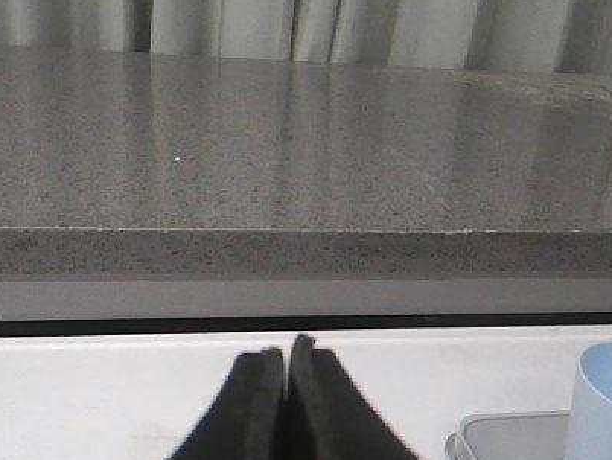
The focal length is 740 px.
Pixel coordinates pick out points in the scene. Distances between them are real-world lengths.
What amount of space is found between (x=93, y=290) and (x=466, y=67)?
0.866m

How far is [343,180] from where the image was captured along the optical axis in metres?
0.692

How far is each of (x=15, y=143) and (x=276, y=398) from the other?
2.167ft

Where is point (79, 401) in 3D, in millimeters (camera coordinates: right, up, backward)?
(-159, -120, -522)

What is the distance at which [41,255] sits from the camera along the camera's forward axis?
21.80 inches

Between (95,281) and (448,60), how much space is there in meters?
0.823

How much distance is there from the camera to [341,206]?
635 mm

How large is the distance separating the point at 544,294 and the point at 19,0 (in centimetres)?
82.0

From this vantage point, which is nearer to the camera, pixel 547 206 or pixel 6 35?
pixel 547 206

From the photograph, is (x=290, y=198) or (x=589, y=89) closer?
(x=290, y=198)

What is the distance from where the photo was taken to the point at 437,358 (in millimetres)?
613

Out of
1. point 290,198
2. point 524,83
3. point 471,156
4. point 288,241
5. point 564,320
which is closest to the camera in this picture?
point 288,241

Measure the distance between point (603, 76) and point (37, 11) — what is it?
0.904m

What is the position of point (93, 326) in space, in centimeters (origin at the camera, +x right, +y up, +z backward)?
(-17.2, -7.8, -60.3)

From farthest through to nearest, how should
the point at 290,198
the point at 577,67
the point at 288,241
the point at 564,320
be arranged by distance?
the point at 577,67 > the point at 564,320 > the point at 290,198 > the point at 288,241

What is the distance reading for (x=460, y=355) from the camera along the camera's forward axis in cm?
62.1

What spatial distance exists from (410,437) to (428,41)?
2.757ft

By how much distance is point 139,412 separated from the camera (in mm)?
518

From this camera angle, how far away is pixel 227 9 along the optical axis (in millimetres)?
1122

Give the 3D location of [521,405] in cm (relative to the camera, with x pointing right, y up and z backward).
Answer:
(16.1, -13.2, -56.7)

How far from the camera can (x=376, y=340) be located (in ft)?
2.066

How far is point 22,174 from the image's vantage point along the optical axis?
637 mm

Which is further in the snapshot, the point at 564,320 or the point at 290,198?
the point at 564,320
